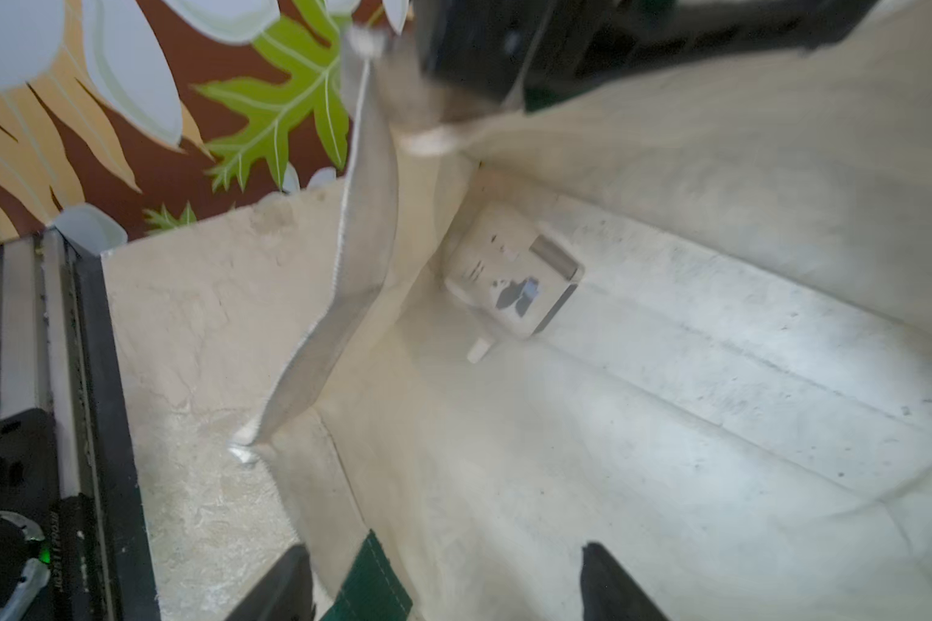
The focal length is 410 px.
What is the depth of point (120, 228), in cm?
41.8
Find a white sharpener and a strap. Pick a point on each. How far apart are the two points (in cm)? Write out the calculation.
White sharpener: at (511, 275), depth ≈ 27.9 cm
Strap: at (363, 604), depth ≈ 15.6 cm
Gap in the image plane ≈ 15.4 cm
Depth gap = 27.9 - 15.6 = 12.3 cm
Distance = √(gap in the image plane² + depth gap²) = √(15.4² + 12.3²) = 19.7 cm
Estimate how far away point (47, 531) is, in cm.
22.4
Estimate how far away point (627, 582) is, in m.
0.079
